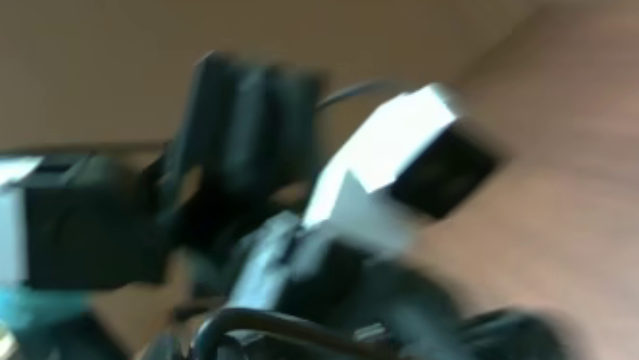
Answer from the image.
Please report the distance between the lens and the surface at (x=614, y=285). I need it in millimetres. 478 millimetres.
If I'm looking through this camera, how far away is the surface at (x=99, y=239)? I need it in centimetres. 28.6 centimetres.
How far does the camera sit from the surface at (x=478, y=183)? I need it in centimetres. 26.4 centimetres.
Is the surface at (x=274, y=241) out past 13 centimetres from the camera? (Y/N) Y.
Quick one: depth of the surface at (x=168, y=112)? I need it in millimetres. 890 millimetres.
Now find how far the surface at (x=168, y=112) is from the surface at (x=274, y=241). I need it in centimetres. 68.9 centimetres.
